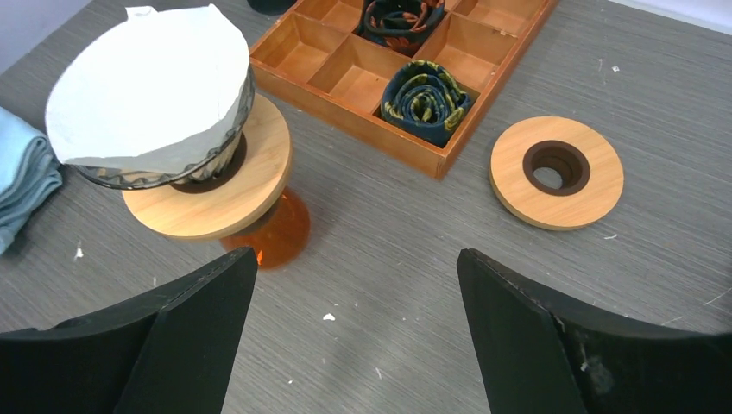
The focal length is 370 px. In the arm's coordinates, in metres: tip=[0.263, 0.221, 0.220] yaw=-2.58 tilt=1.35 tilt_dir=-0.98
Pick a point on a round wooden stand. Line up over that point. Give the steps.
Round wooden stand: at (250, 206)
Where the gripper would land: (380, 336)
Offset right in the picture ~ -0.073 m
Offset up in the picture ~ 0.058 m
Picture right, in the arm's axes = (cos(yaw), sin(yaw)) = (cos(-2.58), sin(-2.58)) = (-0.846, -0.533)
Picture up, in the arm's axes = (-sin(yaw), cos(yaw)) = (0.533, -0.846)
Move = offset right * picture right + offset up * picture up = -0.073 * (-0.846, -0.533) + 0.058 * (0.533, -0.846) = (0.093, -0.010) m
Target = tip + move = (0.263, 0.221) + (0.093, -0.010) = (0.356, 0.211) m
Length of the move = sqrt(0.093**2 + (-0.010)**2) = 0.094 m
Lined up before moving (within 0.02 m)? 0.094 >= 0.02, so no
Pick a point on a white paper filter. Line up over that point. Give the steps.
White paper filter: at (146, 94)
Where the gripper would land: (380, 336)
Offset right in the picture ~ -0.105 m
Offset up in the picture ~ 0.085 m
Picture right, in the arm's axes = (cos(yaw), sin(yaw)) = (cos(-2.58), sin(-2.58)) = (-0.846, -0.533)
Picture up, in the arm's axes = (-sin(yaw), cos(yaw)) = (0.533, -0.846)
Move = offset right * picture right + offset up * picture up = -0.105 * (-0.846, -0.533) + 0.085 * (0.533, -0.846) = (0.134, -0.016) m
Target = tip + move = (0.263, 0.221) + (0.134, -0.016) = (0.397, 0.205) m
Length of the move = sqrt(0.134**2 + (-0.016)**2) = 0.135 m
Lined up before moving (within 0.02 m)? 0.135 >= 0.02, so no
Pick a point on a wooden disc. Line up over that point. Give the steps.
Wooden disc: at (552, 142)
Where the gripper would land: (380, 336)
Offset right in the picture ~ 0.174 m
Offset up in the picture ~ 0.173 m
Picture right, in the arm's axes = (cos(yaw), sin(yaw)) = (cos(-2.58), sin(-2.58)) = (-0.846, -0.533)
Picture up, in the arm's axes = (-sin(yaw), cos(yaw)) = (0.533, -0.846)
Move = offset right * picture right + offset up * picture up = 0.174 * (-0.846, -0.533) + 0.173 * (0.533, -0.846) = (-0.055, -0.239) m
Target = tip + move = (0.263, 0.221) + (-0.055, -0.239) = (0.208, -0.018) m
Length of the move = sqrt((-0.055)**2 + (-0.239)**2) = 0.245 m
Lined up before moving (within 0.02 m)? 0.245 >= 0.02, so no
